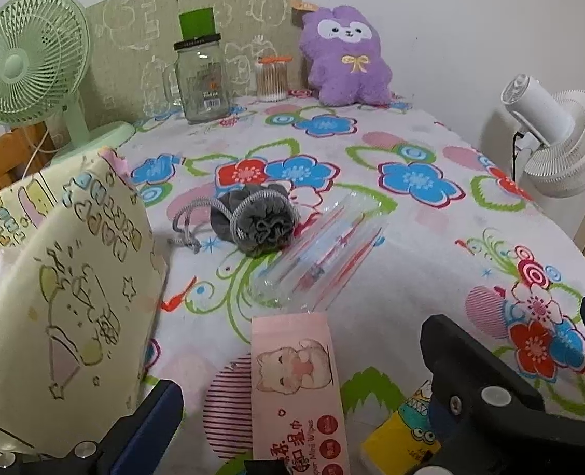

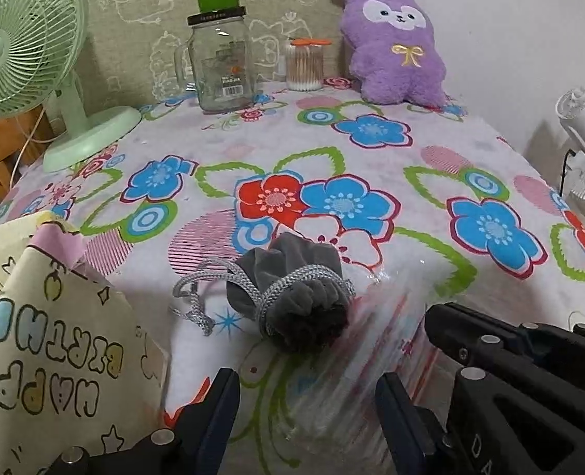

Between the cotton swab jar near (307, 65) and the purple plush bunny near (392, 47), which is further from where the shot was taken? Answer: The cotton swab jar.
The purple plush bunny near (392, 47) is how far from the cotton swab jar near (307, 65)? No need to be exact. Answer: 122 millimetres.
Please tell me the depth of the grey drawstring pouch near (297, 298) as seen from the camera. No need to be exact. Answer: 124 millimetres.
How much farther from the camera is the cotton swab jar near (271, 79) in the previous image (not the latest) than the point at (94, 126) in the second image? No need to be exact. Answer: 107 millimetres.
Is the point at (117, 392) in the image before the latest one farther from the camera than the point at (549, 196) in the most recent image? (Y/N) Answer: N.
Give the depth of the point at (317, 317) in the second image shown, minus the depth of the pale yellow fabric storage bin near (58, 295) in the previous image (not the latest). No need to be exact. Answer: 33 millimetres.
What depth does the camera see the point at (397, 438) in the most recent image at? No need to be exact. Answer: 69 millimetres.
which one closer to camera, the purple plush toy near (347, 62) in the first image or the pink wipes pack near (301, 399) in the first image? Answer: The pink wipes pack.
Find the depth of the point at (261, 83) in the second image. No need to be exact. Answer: 484 millimetres.
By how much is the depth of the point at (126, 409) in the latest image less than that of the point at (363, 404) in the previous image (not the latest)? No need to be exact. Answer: 36 millimetres.
